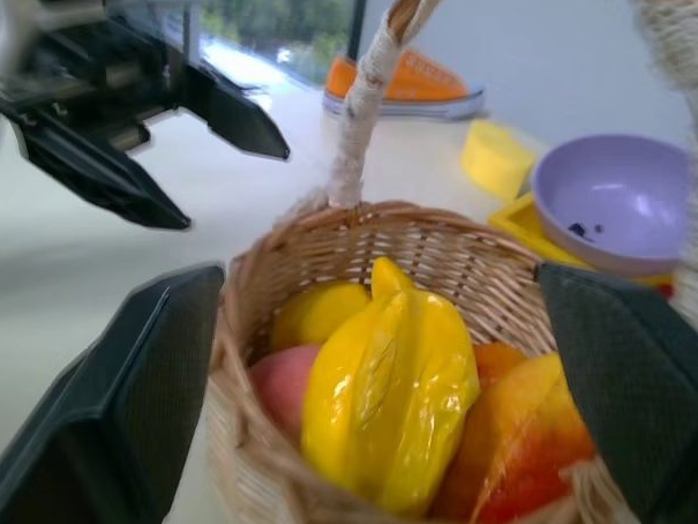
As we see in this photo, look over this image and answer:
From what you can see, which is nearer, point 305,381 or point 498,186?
point 305,381

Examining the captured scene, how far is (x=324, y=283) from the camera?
0.289m

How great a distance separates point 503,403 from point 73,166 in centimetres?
20.4

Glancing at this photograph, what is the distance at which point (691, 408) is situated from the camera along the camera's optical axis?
0.060 meters

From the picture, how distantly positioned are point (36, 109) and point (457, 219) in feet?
0.737

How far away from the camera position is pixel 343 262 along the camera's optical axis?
0.967 ft

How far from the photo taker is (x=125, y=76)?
0.199m

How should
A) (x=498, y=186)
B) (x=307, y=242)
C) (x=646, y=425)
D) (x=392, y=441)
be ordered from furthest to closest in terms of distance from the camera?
(x=498, y=186) > (x=307, y=242) > (x=392, y=441) > (x=646, y=425)

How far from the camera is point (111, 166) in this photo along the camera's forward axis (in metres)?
0.174

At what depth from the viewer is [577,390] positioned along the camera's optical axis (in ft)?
0.288

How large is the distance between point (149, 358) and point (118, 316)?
0.010 m

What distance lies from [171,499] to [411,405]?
12.9 cm

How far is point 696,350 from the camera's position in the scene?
0.064 metres

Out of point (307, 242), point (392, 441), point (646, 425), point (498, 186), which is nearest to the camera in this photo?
point (646, 425)

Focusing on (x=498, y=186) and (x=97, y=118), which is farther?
(x=498, y=186)

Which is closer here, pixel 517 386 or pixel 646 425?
pixel 646 425

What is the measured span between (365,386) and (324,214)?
0.118 m

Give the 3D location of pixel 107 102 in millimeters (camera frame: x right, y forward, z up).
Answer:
(-107, 197, 71)

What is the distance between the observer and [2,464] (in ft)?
0.172

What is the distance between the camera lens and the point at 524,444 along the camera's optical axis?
18.3cm

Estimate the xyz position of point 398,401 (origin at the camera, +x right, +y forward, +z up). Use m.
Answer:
(0.020, 0.184, -0.056)

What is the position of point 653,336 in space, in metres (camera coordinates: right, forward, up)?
(0.044, 0.067, -0.011)

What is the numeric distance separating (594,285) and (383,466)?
122 mm
